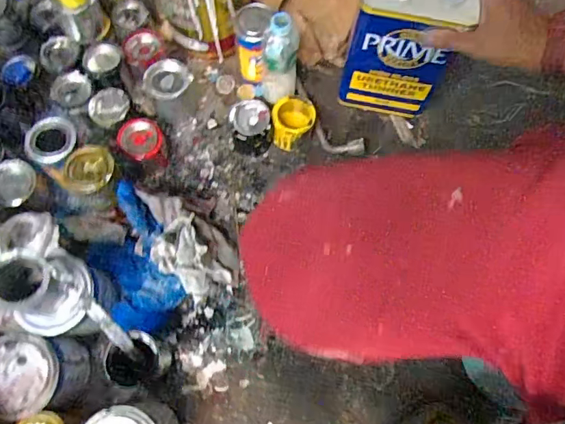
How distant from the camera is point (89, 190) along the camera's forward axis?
64.2 cm

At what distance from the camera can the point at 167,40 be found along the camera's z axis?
2.905 feet

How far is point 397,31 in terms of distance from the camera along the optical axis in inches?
25.62

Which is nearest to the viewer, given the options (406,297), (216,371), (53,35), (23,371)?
(406,297)

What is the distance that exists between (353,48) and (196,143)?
0.323m

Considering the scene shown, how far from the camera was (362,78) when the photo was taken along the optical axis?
76.7cm

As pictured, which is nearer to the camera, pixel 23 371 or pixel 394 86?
pixel 23 371

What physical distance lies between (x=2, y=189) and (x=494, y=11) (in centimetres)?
73.8

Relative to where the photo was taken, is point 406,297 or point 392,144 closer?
point 406,297

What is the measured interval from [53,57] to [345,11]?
20.41 inches

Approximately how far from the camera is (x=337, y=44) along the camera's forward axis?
0.835 metres

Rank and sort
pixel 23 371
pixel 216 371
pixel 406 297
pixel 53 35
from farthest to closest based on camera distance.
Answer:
pixel 53 35, pixel 216 371, pixel 23 371, pixel 406 297

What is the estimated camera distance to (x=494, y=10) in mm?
515

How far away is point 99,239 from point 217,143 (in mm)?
267

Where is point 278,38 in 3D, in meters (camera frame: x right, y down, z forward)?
(-0.007, -0.260, 0.673)

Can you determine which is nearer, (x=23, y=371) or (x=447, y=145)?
(x=23, y=371)

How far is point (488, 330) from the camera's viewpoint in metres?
0.332

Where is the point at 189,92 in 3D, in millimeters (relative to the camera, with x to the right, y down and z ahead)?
(-176, -226, 850)

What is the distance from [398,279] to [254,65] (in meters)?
0.569

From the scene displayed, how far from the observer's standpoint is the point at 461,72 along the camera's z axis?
27.77 inches

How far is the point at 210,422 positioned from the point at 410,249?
483mm

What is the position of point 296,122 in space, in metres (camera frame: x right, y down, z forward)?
(0.026, -0.169, 0.844)

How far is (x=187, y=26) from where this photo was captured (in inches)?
30.97
